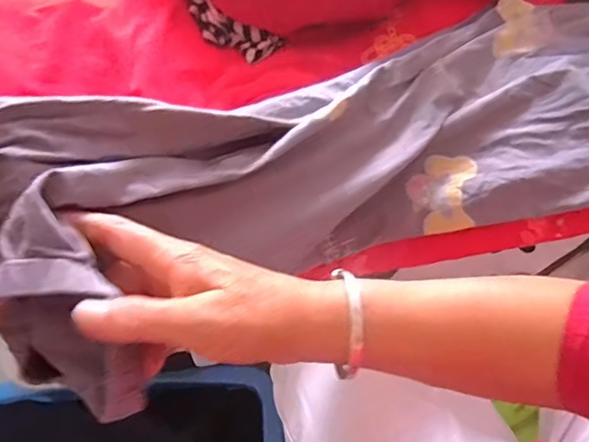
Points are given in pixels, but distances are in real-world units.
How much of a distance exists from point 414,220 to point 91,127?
29.2cm

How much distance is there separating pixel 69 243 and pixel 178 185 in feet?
0.250

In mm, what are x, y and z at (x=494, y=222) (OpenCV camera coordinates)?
(196, 2, 491)

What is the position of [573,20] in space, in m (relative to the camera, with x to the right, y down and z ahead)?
(0.306, -0.217, 0.555)

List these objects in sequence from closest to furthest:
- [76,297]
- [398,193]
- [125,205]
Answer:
[76,297] → [125,205] → [398,193]

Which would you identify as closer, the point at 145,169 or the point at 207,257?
the point at 207,257

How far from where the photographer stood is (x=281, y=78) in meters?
0.611

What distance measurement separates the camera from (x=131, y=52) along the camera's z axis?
0.614 meters

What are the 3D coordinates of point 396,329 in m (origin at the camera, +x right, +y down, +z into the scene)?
(0.056, 0.059, 0.275)

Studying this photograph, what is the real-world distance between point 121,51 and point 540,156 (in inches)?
17.66

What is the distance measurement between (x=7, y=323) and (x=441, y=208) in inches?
13.98

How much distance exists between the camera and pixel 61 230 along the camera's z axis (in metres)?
0.273

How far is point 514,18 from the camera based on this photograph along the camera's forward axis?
57.4 cm

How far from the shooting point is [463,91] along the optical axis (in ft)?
1.789

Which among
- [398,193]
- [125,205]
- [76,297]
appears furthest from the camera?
[398,193]

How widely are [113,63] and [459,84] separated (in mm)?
365

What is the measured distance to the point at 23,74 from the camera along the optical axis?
583mm

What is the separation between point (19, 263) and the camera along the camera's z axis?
0.264 metres

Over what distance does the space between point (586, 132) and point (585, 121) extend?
0.043ft

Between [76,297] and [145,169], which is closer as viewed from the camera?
[76,297]

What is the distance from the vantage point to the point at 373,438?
18.91 inches

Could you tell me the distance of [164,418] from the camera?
613 mm
